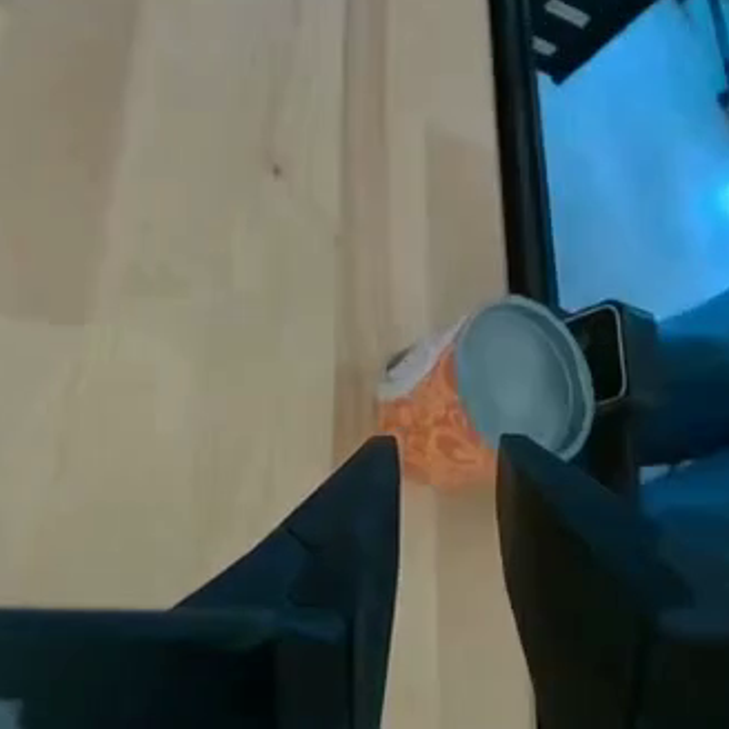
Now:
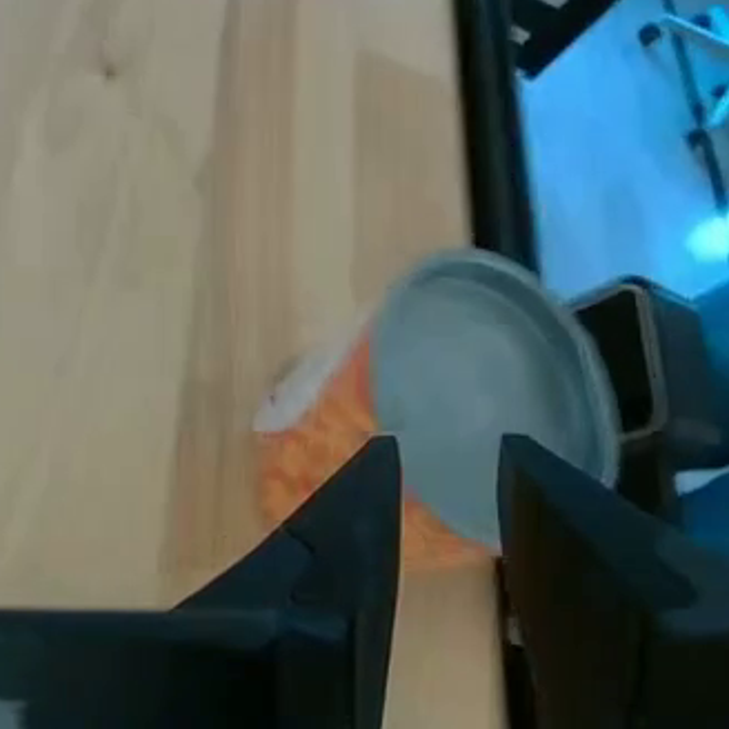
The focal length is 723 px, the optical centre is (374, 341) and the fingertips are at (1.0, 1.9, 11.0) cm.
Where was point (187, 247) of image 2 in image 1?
[331, 284]
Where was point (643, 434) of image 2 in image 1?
[612, 400]
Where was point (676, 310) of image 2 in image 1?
[641, 322]
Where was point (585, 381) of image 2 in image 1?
[573, 374]
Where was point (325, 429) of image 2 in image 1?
[428, 401]
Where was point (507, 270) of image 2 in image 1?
[533, 306]
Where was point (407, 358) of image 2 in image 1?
[473, 362]
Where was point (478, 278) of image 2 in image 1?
[515, 311]
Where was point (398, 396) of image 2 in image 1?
[469, 384]
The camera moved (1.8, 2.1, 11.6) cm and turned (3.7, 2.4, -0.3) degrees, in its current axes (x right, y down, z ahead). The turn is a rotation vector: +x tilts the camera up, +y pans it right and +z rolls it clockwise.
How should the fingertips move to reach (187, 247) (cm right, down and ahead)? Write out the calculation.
Match in image 1: (331, 284)
Lens distortion: small
Corrected for the turn = (331, 284) rotated by (-3.7, -2.4, 0.3) degrees = (301, 330)
Shift in x = 301 - 187 = 114 px
Pixels from centre = 301 - 374 = -73 px
Depth = (focal length * move right - pixels from centre * move ahead) / shift = (723 * 1.8 - (-73) * 11.6) / 114 = (1301.4 - (-846.8)) / 114 = 2148.2 / 114 = 18.8 cm
Right of the camera = (x - centre x) * depth / focal length = (187 - 374) * 18.8 / 723 = -4.9 cm
Down from the camera = (y - centre y) * depth / focal length = (247 - 341) * 18.8 / 723 = -2.4 cm
From the fingertips = (right, down, depth) - fingertips = (-4.9, -2.4, 18.8) - (1.0, 1.9, 11.0) = (-5.9, -4.3, 7.8) cm
If I closed now, would that point be between the fingertips? no
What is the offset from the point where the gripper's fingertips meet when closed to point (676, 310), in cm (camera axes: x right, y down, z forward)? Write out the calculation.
Match in image 1: (641, 322)
Lens distortion: small
Corrected for the turn = (641, 322) rotated by (-3.7, -2.4, 0.3) degrees = (607, 370)
Shift in x = 607 - 676 = -69 px
Pixels from centre = 607 - 374 = 233 px
Depth = (focal length * move right - pixels from centre * move ahead) / shift = (723 * 1.8 - 233 * 11.6) / (-69) = (1301.4 - 2702.8) / (-69) = -1401.4 / (-69) = 20.3 cm
Right of the camera = (x - centre x) * depth / focal length = (676 - 374) * 20.3 / 723 = 8.5 cm
Down from the camera = (y - centre y) * depth / focal length = (310 - 341) * 20.3 / 723 = -0.9 cm
From the fingertips = (right, down, depth) - fingertips = (8.5, -0.9, 20.3) - (1.0, 1.9, 11.0) = (7.5, -2.8, 9.3) cm
If I closed now, would that point be between the fingertips? no
